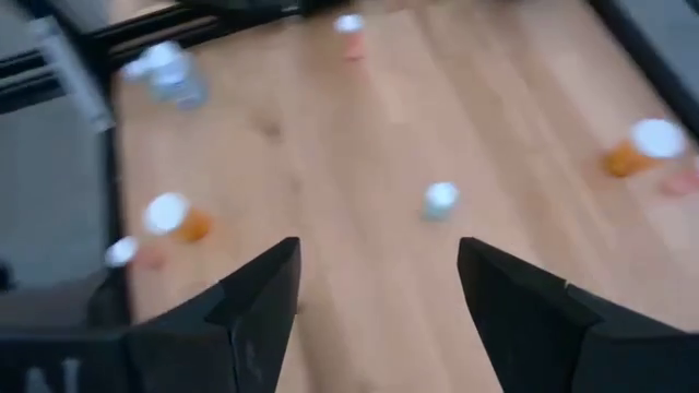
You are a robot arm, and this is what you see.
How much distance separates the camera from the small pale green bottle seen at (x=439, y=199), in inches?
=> 14.7 in
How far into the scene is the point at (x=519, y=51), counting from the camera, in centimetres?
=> 50.0 cm
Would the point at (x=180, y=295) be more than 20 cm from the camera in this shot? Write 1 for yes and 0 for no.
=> 1
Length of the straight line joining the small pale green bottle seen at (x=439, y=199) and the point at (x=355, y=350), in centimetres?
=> 18.9 cm
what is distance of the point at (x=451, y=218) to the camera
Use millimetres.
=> 429 mm
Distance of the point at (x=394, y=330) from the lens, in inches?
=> 15.4 in
